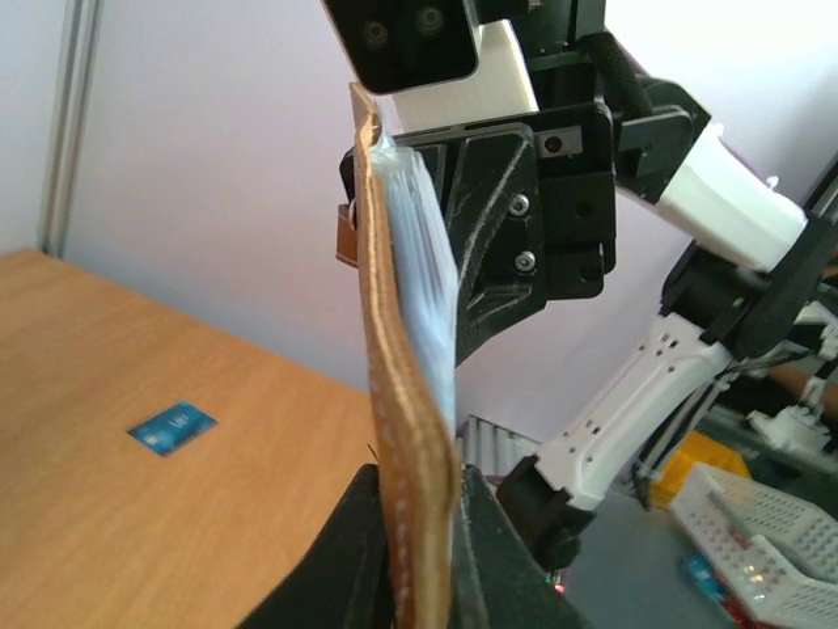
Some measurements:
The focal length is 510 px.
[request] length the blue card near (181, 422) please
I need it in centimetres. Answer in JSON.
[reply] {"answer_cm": 8}
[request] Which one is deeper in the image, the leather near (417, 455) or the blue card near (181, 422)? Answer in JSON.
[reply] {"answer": "blue card"}
